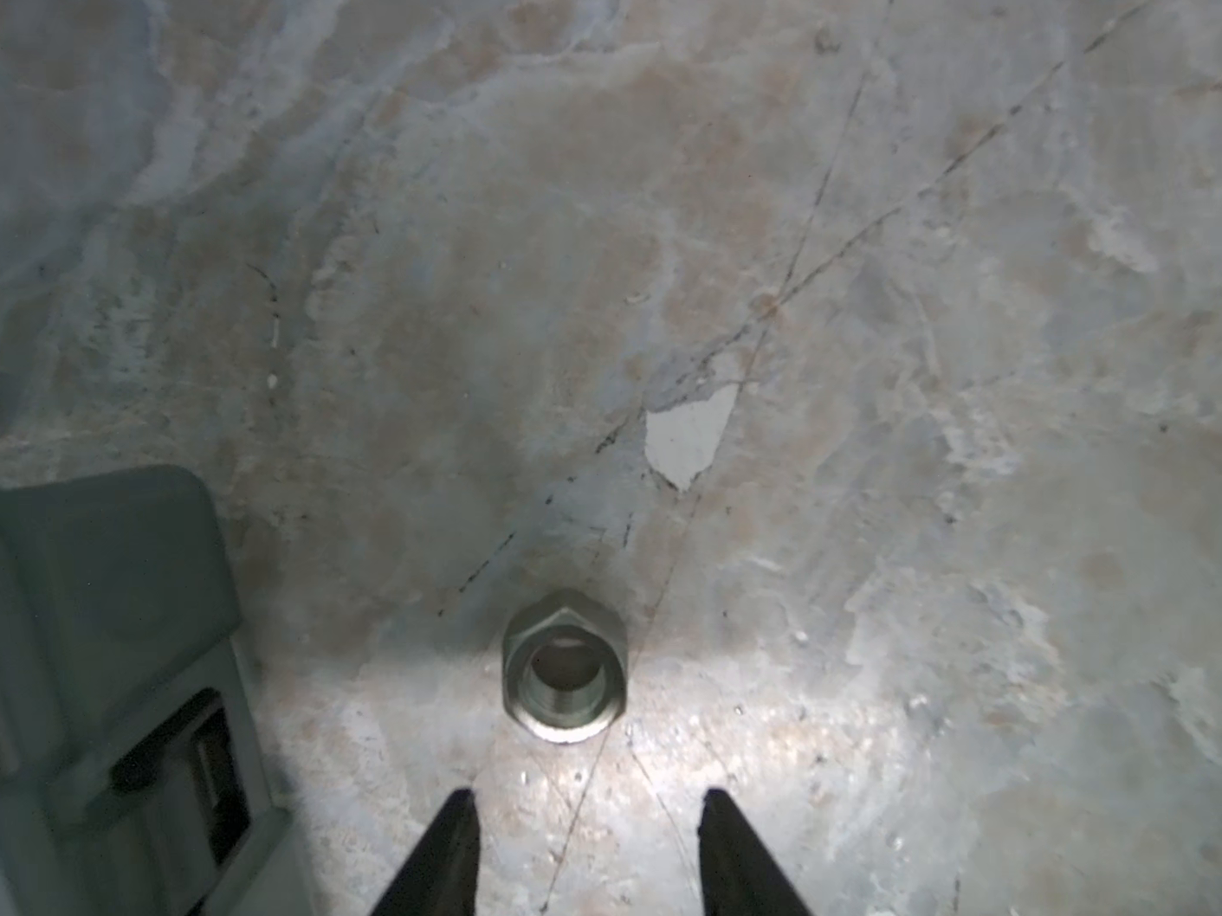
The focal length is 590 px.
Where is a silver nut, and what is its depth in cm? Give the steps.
Location: (562, 640)
Endpoints: (564, 590), (564, 742)
Size in pixels = 742 - 590 = 152 px
True size ≈ 2.9 cm
Depth = focal length · true size / size in pixels = 590 · 2.9 / 152 = 11.3 cm
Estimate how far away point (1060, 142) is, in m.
0.10
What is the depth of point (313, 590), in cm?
11.8
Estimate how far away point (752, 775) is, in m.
0.12
